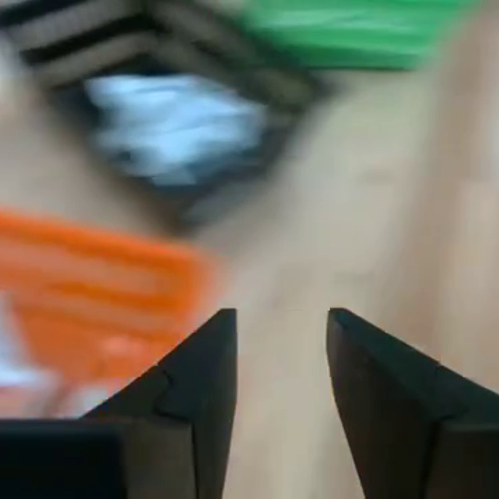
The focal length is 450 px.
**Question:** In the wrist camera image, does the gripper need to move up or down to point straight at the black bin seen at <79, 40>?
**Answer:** up

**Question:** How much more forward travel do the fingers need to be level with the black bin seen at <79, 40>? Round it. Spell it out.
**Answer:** nineteen centimetres

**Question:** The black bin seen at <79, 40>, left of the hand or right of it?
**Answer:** left

